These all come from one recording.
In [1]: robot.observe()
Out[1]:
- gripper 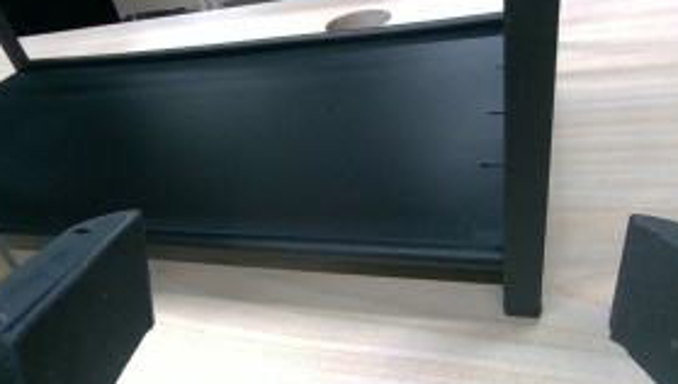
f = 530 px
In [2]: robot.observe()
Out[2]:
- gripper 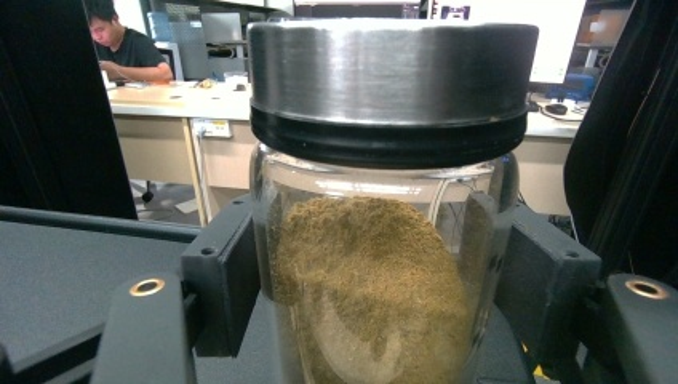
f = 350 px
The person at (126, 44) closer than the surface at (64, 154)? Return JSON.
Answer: {"answer": false}
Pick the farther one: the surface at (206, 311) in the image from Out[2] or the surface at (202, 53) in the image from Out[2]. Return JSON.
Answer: {"answer": "surface at (202, 53) in the image from Out[2]"}
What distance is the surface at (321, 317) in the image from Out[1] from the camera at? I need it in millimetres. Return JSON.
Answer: {"answer_mm": 153}
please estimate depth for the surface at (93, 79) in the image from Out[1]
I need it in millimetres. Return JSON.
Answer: {"answer_mm": 327}
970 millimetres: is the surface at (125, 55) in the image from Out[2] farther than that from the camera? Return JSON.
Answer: {"answer": true}
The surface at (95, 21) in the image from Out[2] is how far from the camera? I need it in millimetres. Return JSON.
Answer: {"answer_mm": 2022}
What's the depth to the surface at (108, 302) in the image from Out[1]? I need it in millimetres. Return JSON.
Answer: {"answer_mm": 79}
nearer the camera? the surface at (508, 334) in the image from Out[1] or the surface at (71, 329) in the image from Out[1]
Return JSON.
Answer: {"answer": "surface at (71, 329) in the image from Out[1]"}
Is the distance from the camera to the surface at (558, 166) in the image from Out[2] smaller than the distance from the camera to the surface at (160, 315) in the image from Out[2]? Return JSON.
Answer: {"answer": false}
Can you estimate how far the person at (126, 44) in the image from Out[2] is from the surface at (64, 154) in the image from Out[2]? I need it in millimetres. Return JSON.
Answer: {"answer_mm": 1277}
